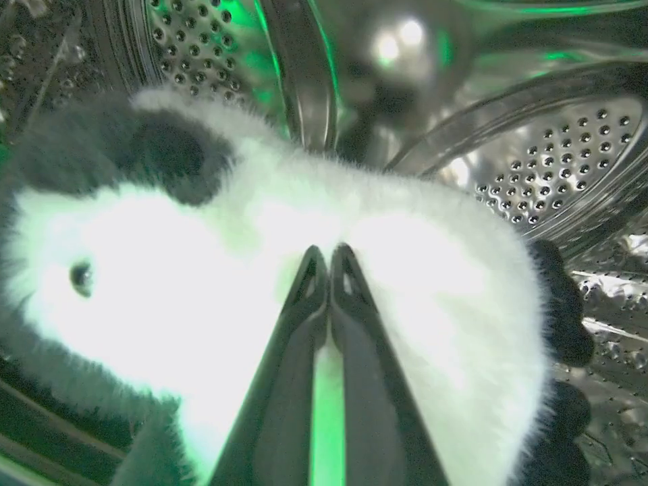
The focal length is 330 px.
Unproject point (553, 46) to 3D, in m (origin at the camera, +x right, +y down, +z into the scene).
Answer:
(0.189, -0.162, 0.253)

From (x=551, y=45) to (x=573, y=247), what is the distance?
18.3 centimetres

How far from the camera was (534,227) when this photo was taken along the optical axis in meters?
0.321

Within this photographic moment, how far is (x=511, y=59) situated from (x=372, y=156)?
14.5 cm

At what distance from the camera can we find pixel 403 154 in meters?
0.324

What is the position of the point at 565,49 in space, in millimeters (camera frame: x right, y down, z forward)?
(199, -160, 252)

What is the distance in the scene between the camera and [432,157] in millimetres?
323

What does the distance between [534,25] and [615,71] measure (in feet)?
0.265

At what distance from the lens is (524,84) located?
271 mm

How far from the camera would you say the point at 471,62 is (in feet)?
0.881

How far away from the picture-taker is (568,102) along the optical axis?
0.891 feet

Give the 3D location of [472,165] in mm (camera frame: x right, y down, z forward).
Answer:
(147, -77, 318)

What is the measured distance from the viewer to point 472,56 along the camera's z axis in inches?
10.49

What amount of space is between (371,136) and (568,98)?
17.6 centimetres

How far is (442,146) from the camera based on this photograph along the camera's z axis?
0.316 m

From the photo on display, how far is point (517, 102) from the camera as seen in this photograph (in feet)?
0.911

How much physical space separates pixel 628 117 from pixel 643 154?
36 mm
